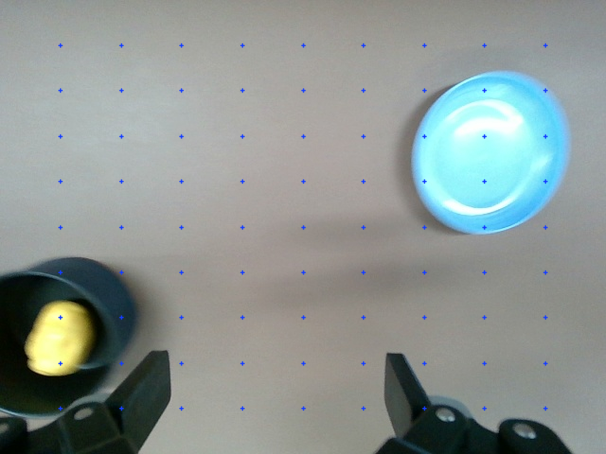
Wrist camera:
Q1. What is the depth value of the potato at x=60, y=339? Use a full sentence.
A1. Relative to the camera, the potato at x=60, y=339 sits at a depth of 40.5 centimeters.

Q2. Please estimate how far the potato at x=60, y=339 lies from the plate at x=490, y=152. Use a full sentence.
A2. The potato at x=60, y=339 and the plate at x=490, y=152 are 56.6 centimeters apart.

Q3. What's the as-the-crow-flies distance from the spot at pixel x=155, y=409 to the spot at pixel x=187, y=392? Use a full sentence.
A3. The real-world distance between the spot at pixel x=155, y=409 and the spot at pixel x=187, y=392 is approximately 41.7 centimeters.

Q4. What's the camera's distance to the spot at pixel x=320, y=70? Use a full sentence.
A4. The spot at pixel x=320, y=70 has a depth from the camera of 44.9 centimeters.

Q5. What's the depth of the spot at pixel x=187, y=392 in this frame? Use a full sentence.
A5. The spot at pixel x=187, y=392 has a depth from the camera of 50.4 centimeters.

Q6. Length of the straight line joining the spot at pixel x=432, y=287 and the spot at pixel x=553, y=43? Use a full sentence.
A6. From the spot at pixel x=432, y=287 to the spot at pixel x=553, y=43 it is 35.2 centimeters.

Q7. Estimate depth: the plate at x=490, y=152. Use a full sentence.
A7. The camera sees the plate at x=490, y=152 at a depth of 47.5 centimeters.

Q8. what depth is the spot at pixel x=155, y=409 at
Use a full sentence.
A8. The camera is separated from the spot at pixel x=155, y=409 by 13.5 centimeters.

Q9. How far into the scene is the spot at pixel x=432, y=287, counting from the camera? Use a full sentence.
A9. The spot at pixel x=432, y=287 sits 50.7 centimeters from the camera.

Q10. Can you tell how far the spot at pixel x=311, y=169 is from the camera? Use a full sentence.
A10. The distance between the lens and the spot at pixel x=311, y=169 is 46.8 centimeters.

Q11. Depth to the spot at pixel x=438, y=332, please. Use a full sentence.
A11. In this image, the depth of the spot at pixel x=438, y=332 is roughly 51.9 centimeters.

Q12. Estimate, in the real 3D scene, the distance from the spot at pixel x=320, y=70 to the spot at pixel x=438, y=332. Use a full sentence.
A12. The straight-line distance between the spot at pixel x=320, y=70 and the spot at pixel x=438, y=332 is 38.9 centimeters.

